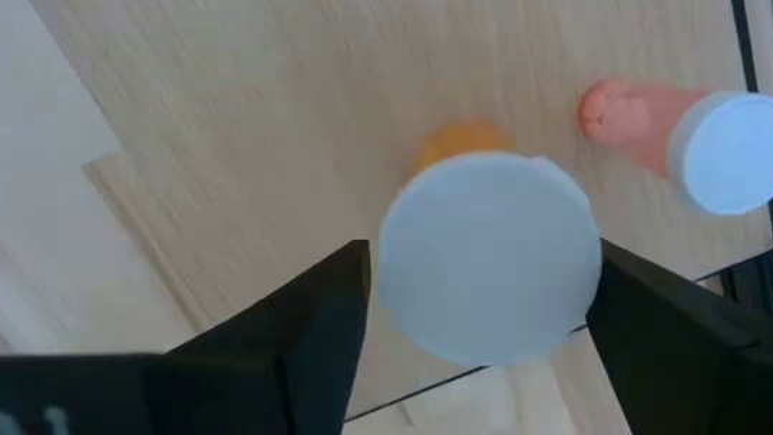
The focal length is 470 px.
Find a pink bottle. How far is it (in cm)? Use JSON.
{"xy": [713, 139], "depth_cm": 9.7}
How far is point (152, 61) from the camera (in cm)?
14.7
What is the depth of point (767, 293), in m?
0.22
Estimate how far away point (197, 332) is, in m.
0.22
